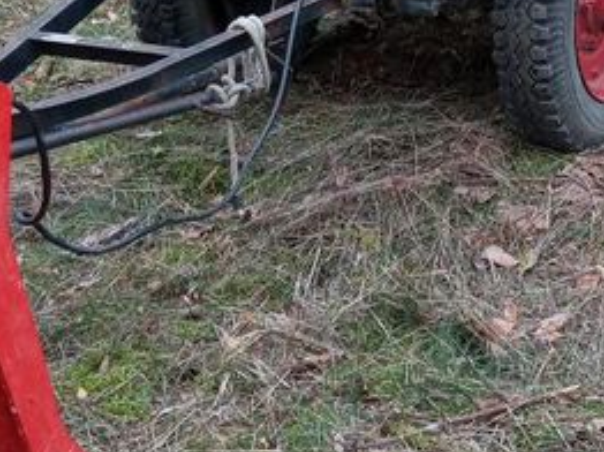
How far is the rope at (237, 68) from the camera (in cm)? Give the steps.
Edges: (255, 15), (225, 114)
Physical span ≈ 28.9 cm
Apparent span = √((255 - 225)² + (114 - 15)²) = 103 px
Focal length ≈ 1570 px
Distance from the camera = focal length · physical span / apparent span = 1570 · 28.9 / 103 = 440.5 cm
